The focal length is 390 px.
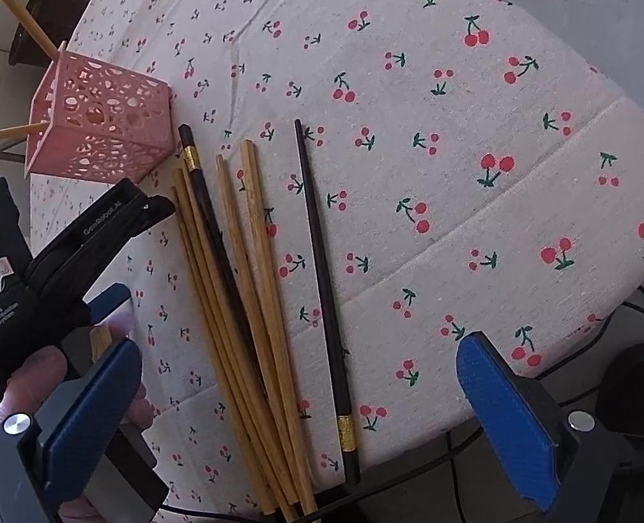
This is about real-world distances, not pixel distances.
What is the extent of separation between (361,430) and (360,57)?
0.195m

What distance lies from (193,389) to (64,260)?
13.6 centimetres

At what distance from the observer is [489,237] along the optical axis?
0.155 meters

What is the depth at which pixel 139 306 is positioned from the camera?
30.6 centimetres

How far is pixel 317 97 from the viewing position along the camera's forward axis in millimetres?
204

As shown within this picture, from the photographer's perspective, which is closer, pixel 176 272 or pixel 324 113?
pixel 324 113

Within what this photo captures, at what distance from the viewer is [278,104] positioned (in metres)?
0.219

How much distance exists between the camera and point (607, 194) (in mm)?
126

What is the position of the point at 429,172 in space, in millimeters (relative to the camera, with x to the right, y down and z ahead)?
(49, -39, 170)

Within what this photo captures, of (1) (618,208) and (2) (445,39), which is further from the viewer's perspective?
(2) (445,39)

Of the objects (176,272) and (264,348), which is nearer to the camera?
(264,348)

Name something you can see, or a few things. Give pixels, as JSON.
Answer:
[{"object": "dark stand", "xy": [42, 20]}]

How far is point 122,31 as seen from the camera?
13.13 inches

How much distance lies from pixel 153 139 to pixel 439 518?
55.0 centimetres

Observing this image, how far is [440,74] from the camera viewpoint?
0.537 feet

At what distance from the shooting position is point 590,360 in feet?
1.083

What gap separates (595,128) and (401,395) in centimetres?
14.7

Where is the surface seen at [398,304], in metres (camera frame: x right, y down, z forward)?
(0.036, 0.020, 0.179)
